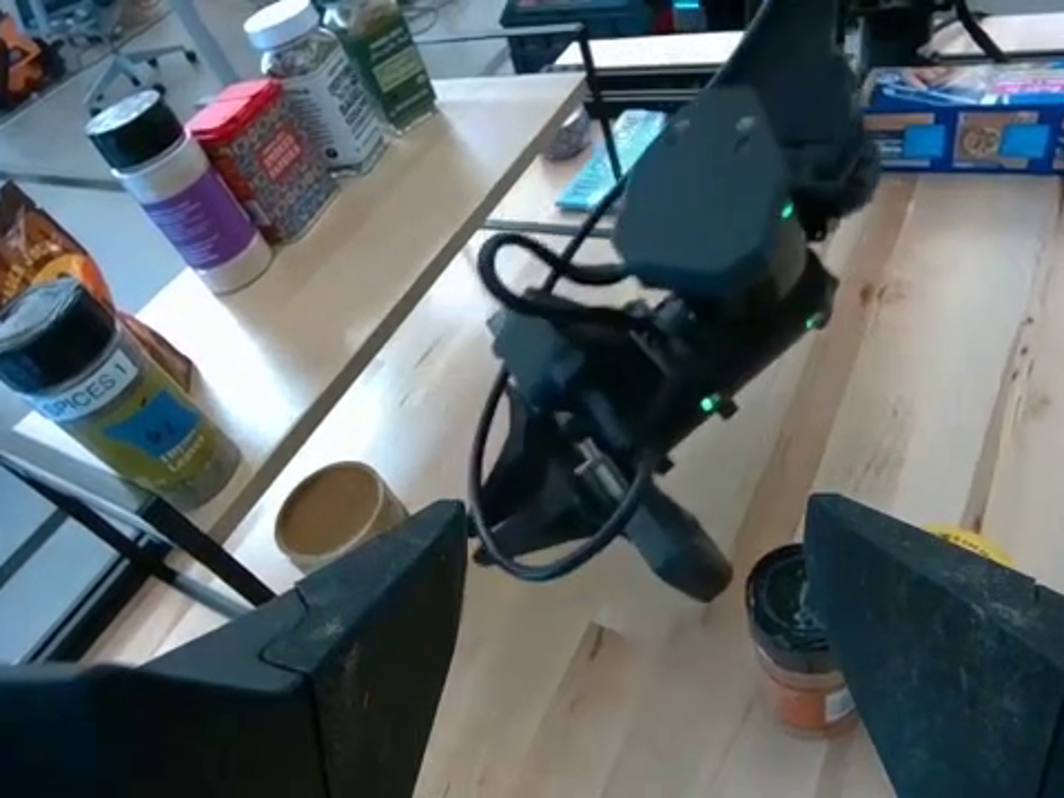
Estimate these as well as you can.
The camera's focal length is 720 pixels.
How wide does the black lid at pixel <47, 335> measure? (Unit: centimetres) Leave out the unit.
4.3
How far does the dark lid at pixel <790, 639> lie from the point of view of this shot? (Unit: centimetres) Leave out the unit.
26.2
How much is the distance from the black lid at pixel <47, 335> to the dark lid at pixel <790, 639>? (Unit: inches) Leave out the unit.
11.4
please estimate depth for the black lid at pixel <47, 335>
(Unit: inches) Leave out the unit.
10.0
